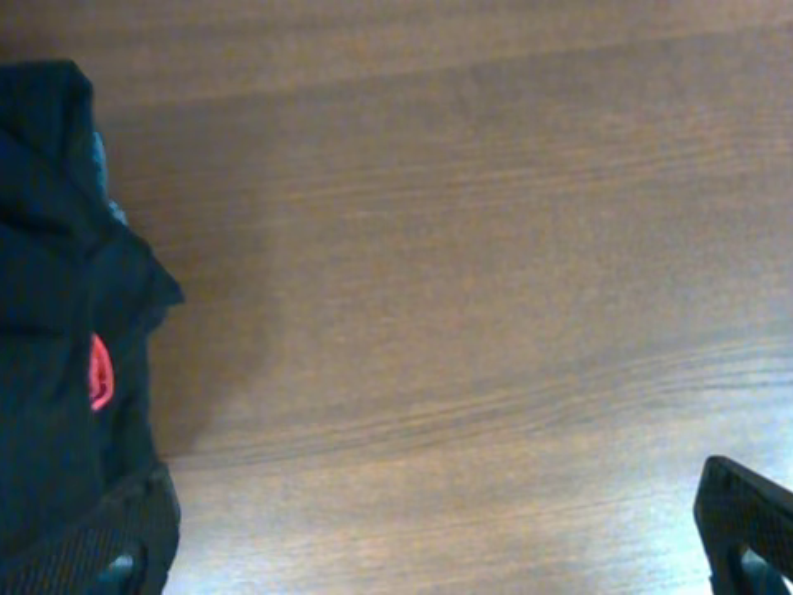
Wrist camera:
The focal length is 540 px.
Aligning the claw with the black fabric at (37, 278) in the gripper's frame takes 196 mm left and 33 mm down.
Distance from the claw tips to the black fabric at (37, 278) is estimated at 259 mm.
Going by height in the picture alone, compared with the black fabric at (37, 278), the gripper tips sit lower.
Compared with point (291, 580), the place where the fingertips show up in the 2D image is higher.
